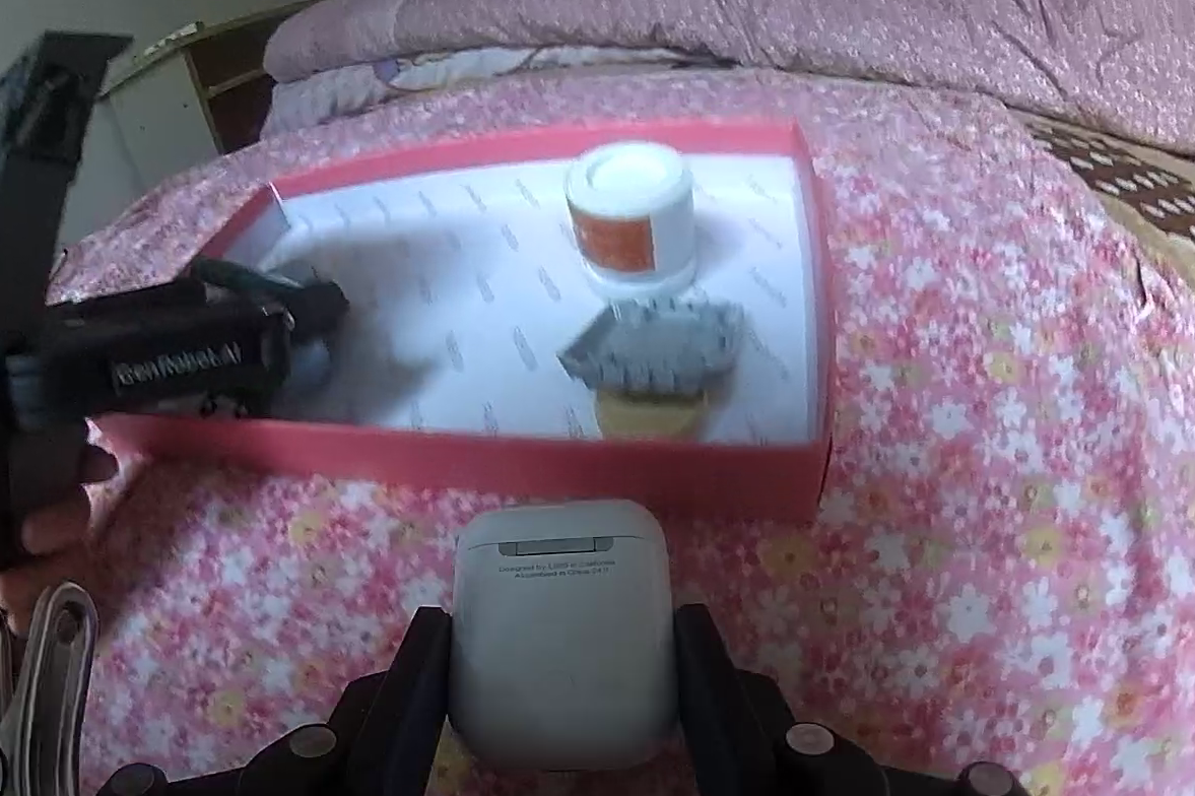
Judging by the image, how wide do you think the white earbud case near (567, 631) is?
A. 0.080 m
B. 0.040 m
B

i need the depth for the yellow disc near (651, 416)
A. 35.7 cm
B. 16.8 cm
B

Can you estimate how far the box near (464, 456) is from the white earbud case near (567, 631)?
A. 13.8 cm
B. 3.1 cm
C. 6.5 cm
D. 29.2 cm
C

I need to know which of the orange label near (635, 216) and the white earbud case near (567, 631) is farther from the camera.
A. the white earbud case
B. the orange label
B

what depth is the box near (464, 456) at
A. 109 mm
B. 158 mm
B

